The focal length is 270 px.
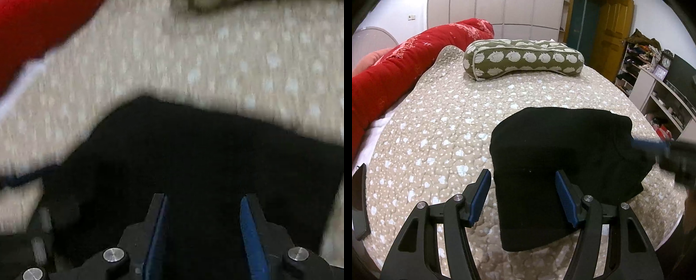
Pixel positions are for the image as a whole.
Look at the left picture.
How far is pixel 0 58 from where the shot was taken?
0.465 m

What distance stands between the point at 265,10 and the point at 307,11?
6.2 cm

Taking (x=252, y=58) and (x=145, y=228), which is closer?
(x=145, y=228)

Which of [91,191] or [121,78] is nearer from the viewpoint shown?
[91,191]

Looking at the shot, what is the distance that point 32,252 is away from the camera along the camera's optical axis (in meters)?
0.124

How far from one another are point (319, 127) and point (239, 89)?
9.3 centimetres

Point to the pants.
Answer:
(221, 154)

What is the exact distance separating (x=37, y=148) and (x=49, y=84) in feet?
0.484

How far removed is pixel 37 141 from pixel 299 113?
320 mm

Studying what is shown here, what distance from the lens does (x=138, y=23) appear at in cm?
47.2

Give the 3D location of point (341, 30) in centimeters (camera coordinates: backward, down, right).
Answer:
(-27.5, -13.8, 20.9)

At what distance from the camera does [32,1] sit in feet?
1.503

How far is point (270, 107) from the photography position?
0.786 ft

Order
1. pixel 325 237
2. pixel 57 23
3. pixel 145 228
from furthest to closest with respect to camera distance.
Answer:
pixel 57 23 → pixel 325 237 → pixel 145 228

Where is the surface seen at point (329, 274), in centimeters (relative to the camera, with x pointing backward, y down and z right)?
(-6.2, 3.9, 4.4)

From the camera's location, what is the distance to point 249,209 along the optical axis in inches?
4.18

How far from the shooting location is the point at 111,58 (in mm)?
411

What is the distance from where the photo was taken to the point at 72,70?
432 millimetres
